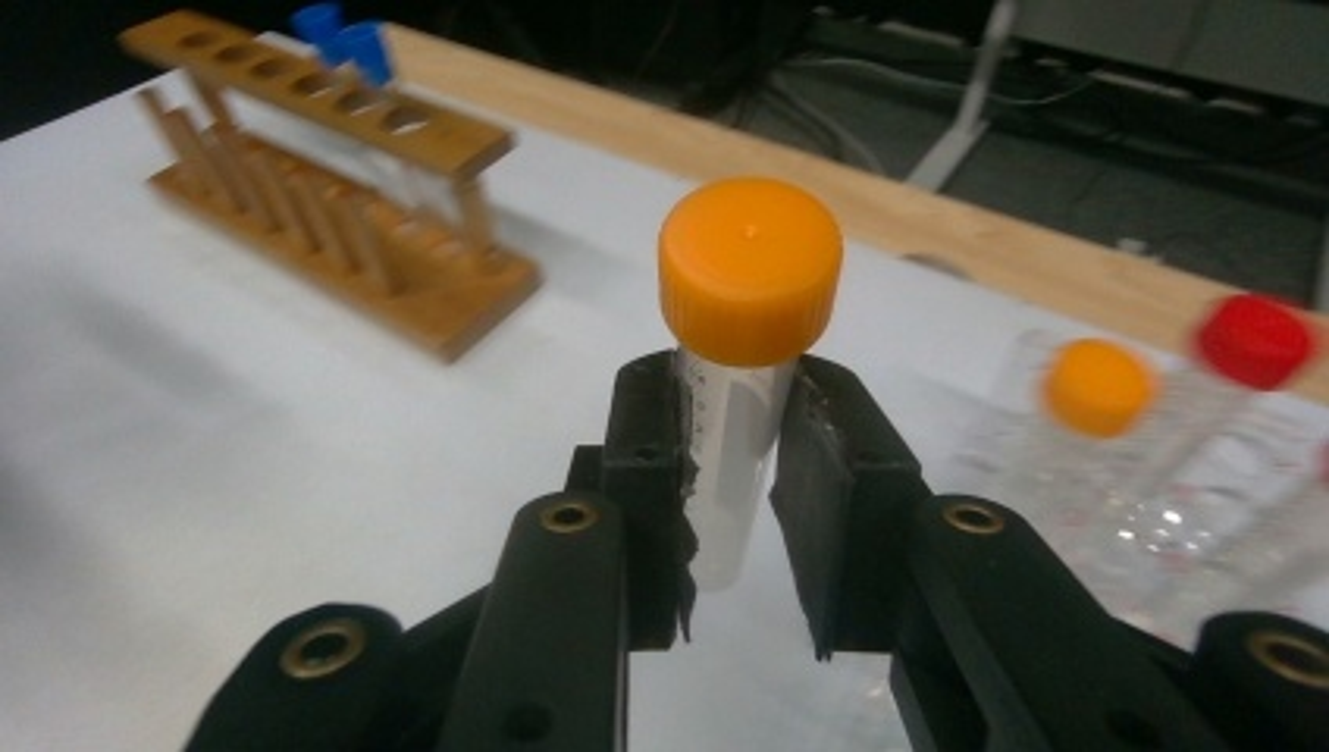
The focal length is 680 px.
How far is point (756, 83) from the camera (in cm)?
171.6
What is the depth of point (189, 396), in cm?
30.0
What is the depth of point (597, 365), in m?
0.311
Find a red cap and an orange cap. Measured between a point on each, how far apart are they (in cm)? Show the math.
Red cap: at (1255, 339), depth: about 14.3 cm
Orange cap: at (747, 271), depth: about 6.2 cm
Gap in the image plane: about 11.8 cm
Depth gap = 14.3 - 6.2 = 8.1 cm
Straight-line distance = sqrt(gap in the image plane^2 + depth gap^2) = sqrt(11.8^2 + 8.1^2) = 14.3 cm
